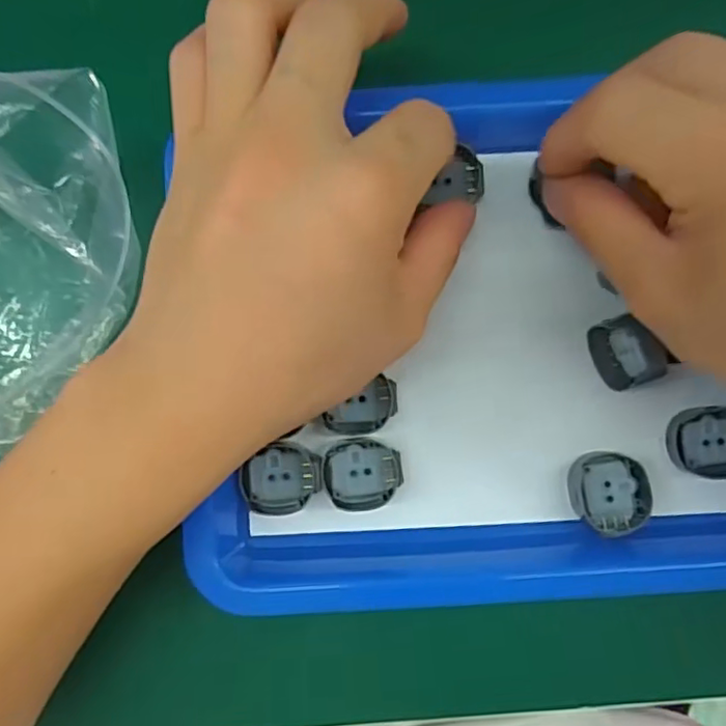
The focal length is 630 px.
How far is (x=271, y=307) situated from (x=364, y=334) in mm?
27

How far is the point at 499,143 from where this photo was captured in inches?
9.46

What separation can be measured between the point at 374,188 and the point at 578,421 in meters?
0.128

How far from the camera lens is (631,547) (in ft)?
0.783

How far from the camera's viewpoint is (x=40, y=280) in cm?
23.7

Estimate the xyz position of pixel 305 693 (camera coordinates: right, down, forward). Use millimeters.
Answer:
(-27, 155, 296)

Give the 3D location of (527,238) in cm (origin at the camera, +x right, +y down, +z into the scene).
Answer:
(6.0, -4.6, 23.1)

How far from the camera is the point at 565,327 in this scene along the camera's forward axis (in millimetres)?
232

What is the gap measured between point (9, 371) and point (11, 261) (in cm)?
4.2

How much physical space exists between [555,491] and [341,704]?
0.154 m

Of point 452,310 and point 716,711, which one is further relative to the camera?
point 716,711

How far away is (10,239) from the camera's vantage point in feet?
0.786

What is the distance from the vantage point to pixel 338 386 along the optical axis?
178 mm

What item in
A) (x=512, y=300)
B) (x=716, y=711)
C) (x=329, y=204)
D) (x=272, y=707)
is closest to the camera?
(x=329, y=204)

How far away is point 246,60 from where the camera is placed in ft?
0.540

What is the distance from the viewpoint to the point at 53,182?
0.216 metres

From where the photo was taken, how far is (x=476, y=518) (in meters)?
0.236

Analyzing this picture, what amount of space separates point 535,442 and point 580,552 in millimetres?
47

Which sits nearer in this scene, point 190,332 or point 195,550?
point 190,332

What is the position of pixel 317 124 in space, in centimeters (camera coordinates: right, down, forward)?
(-1.1, -6.1, 16.1)

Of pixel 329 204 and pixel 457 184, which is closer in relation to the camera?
pixel 329 204

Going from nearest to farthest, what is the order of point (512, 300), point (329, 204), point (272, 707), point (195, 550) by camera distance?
point (329, 204)
point (195, 550)
point (512, 300)
point (272, 707)

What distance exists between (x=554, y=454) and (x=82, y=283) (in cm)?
18.8
